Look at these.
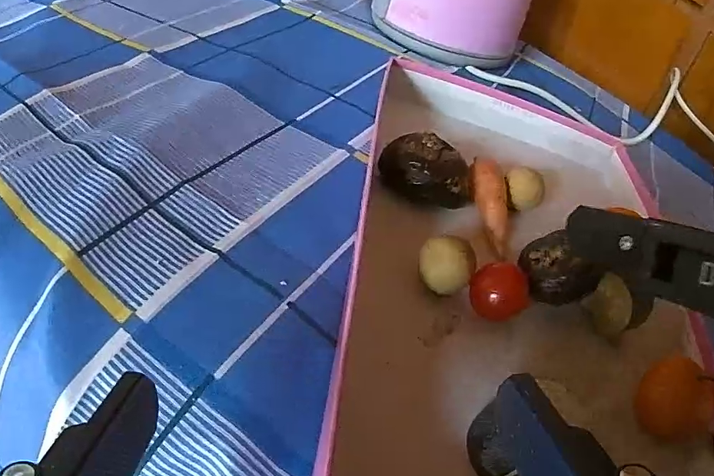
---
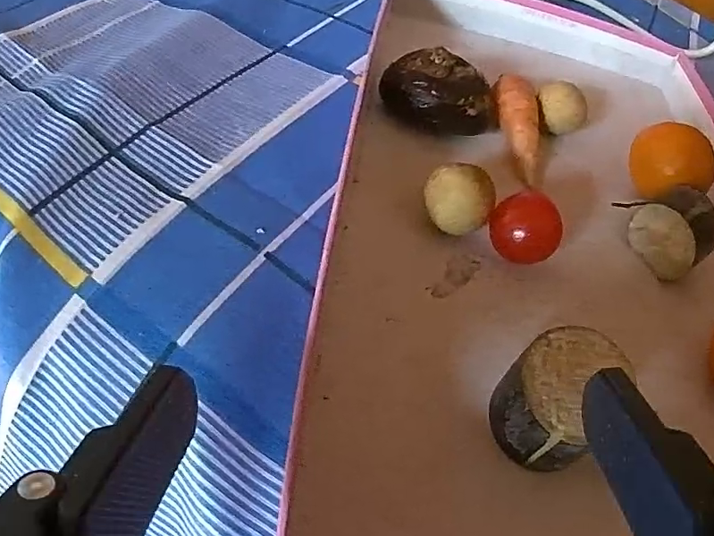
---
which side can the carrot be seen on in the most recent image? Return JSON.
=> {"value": "right"}
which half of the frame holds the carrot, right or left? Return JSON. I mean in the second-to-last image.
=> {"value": "right"}
